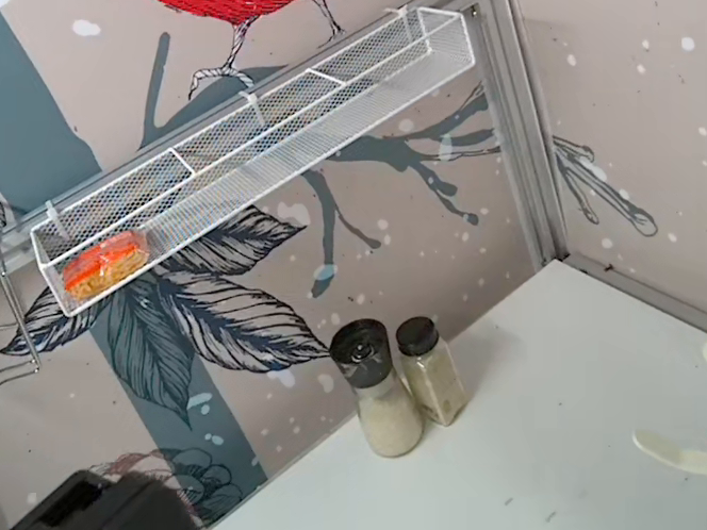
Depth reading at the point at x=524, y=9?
Its depth is about 80 cm.
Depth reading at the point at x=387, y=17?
Its depth is about 75 cm.
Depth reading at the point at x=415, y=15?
Its depth is about 73 cm.
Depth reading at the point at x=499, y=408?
Its depth is about 79 cm.
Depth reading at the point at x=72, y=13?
Its depth is about 62 cm.
